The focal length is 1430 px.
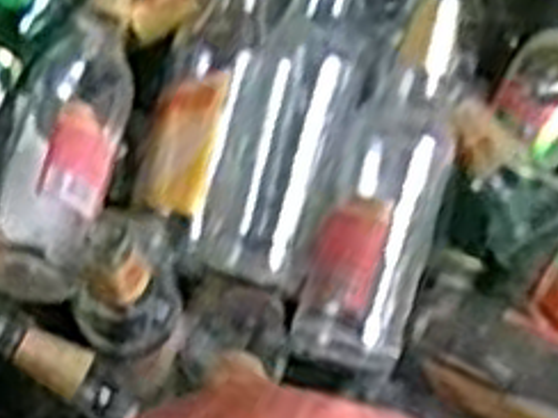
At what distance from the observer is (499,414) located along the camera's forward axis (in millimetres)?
920

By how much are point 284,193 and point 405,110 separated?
92 mm

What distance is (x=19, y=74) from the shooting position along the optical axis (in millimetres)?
917

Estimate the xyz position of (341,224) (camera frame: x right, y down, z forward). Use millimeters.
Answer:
(39, 10, 921)

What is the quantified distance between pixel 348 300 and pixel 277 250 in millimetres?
55

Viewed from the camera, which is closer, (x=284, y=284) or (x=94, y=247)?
(x=94, y=247)

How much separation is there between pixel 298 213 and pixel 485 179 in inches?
4.78

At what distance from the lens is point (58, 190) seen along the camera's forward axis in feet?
2.839

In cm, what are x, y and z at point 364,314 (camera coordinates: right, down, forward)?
(5.3, 6.6, 91.8)

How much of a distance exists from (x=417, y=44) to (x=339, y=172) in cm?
9.3

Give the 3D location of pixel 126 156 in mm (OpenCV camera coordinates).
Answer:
(-105, -37, 997)

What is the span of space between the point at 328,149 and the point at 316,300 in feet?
0.318

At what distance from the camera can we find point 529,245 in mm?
964

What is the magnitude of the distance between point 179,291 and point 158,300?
4.4 centimetres

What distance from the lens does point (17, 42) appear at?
3.047 feet

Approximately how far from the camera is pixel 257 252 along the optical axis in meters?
0.938

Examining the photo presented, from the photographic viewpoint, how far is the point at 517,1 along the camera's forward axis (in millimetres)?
1070

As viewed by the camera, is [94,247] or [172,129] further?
[172,129]

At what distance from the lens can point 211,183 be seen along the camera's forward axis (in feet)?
3.118

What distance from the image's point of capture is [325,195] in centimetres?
92.7
